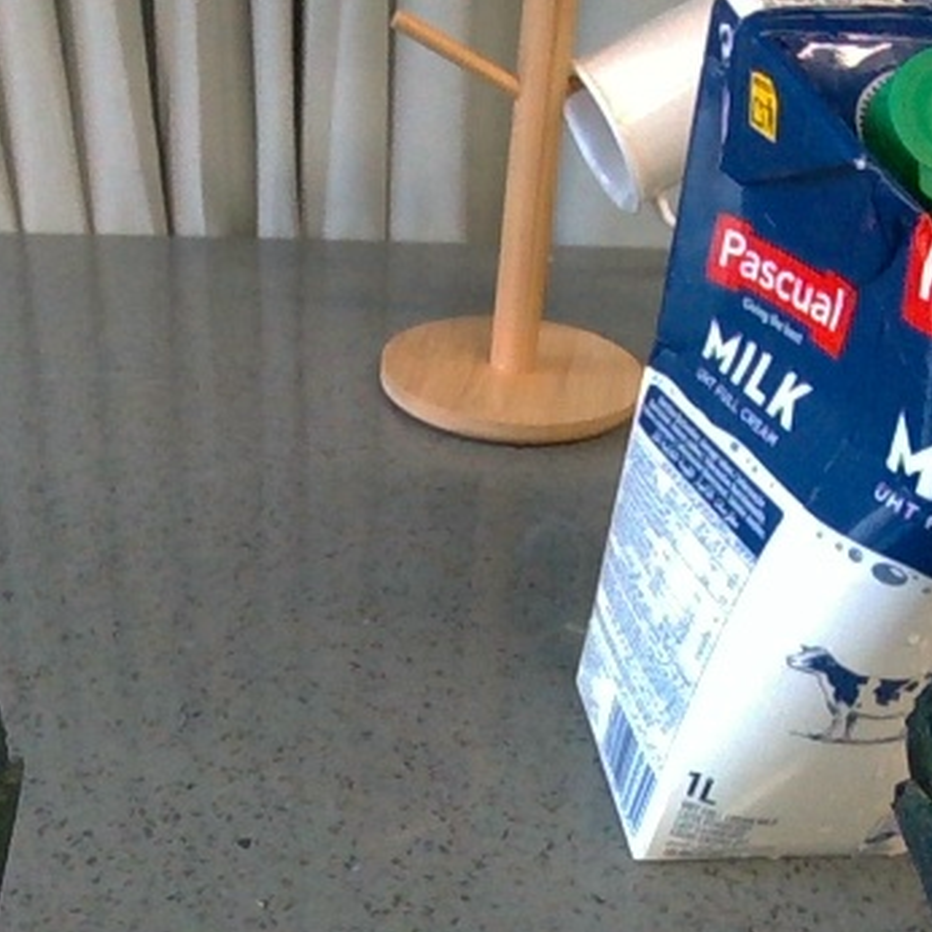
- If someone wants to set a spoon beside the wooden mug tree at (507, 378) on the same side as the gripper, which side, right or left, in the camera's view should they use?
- left
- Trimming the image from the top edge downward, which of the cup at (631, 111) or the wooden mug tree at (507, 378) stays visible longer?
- the wooden mug tree
